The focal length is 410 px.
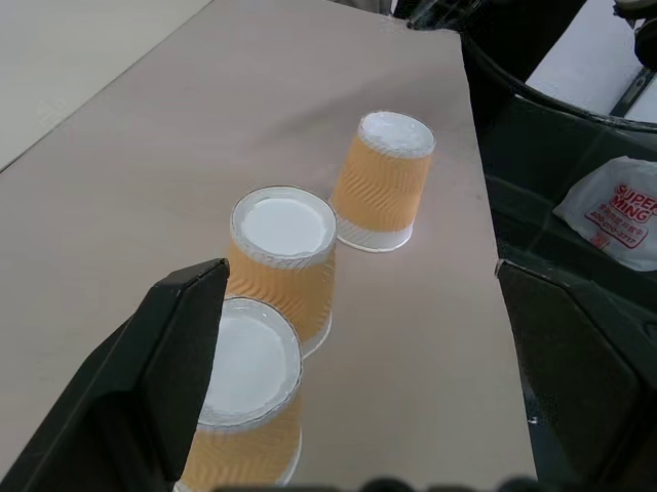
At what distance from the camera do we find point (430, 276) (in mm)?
306

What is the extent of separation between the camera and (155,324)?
0.07 m

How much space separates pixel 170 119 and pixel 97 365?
0.37m

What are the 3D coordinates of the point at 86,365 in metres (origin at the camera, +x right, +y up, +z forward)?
(-0.038, -0.019, 0.063)

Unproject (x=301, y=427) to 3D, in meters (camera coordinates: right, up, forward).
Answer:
(-0.014, -0.096, 0.213)

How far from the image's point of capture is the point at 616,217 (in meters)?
1.06

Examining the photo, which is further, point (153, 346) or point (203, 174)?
point (203, 174)

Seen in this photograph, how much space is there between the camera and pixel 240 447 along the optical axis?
0.470 ft

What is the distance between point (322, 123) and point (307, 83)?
0.281 feet

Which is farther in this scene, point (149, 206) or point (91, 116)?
point (91, 116)

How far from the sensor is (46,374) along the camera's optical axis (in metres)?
0.21

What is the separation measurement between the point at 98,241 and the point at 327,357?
175mm

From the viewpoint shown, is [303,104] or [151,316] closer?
[151,316]

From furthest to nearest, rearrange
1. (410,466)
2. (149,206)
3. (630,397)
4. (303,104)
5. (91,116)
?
(303,104) > (91,116) > (149,206) > (410,466) > (630,397)

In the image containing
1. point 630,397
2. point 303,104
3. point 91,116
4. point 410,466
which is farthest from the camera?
point 303,104

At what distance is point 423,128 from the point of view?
283 millimetres

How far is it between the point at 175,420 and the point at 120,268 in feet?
0.73

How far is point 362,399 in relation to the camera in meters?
0.23

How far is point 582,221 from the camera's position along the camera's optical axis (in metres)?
1.15

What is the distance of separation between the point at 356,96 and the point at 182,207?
10.35 inches

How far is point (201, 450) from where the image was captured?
145 mm

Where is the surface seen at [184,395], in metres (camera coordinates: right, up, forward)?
(-0.026, -0.027, 0.074)

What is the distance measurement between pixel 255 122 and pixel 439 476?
339 millimetres
